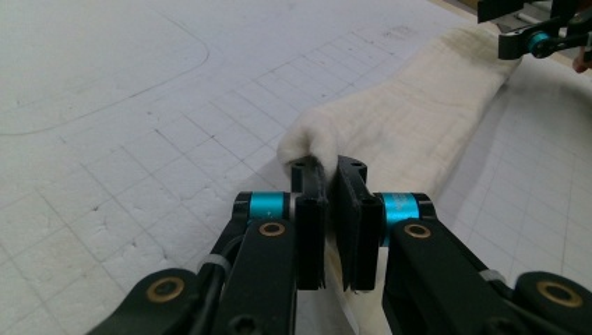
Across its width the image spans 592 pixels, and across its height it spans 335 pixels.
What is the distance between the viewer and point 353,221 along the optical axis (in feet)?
0.27

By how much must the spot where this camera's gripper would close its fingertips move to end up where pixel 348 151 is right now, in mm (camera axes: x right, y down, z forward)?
(21, -17, 63)

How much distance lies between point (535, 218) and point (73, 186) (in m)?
0.25

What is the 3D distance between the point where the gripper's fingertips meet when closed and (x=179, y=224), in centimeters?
6.9

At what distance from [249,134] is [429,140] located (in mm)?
116

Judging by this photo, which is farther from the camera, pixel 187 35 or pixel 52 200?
pixel 187 35

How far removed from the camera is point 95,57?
0.649 feet

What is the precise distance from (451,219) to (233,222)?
13.6 cm

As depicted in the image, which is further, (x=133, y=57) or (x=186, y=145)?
(x=133, y=57)

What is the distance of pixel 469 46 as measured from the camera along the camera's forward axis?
28.1 centimetres

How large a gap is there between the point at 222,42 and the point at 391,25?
0.19 metres

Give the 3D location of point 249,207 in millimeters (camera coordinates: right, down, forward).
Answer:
(-13, 11, 86)

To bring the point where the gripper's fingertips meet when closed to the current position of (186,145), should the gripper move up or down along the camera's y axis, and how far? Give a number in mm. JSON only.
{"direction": "up", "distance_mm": 19}

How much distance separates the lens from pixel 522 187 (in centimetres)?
19.9

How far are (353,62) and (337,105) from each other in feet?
0.29

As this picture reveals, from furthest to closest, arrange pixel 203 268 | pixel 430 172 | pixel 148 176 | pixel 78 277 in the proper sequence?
pixel 430 172 → pixel 148 176 → pixel 78 277 → pixel 203 268

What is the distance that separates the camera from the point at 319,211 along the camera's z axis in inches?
3.21

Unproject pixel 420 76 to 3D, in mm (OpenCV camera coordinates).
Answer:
(101, -74, 245)

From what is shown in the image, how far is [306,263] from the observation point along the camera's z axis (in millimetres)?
84

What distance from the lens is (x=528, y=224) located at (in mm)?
179

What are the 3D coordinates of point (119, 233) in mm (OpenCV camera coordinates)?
(-75, 28, 129)

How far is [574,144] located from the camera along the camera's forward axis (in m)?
0.25

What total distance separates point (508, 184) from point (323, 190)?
0.559ft

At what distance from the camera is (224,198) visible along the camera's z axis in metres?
0.15

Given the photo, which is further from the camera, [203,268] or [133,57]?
[133,57]

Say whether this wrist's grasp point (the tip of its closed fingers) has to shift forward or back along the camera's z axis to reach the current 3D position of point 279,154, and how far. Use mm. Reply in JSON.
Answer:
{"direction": "forward", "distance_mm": 33}

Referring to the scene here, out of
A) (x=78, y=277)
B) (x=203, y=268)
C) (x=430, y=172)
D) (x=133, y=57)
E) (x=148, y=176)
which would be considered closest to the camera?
(x=203, y=268)
